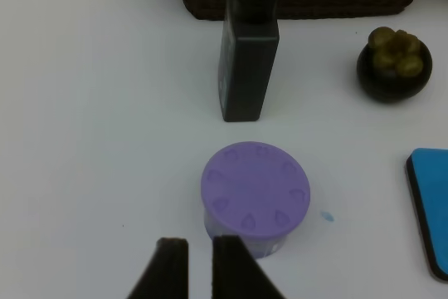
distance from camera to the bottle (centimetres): 38
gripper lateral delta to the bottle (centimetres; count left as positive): -5
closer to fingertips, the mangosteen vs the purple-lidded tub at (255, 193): purple-lidded tub
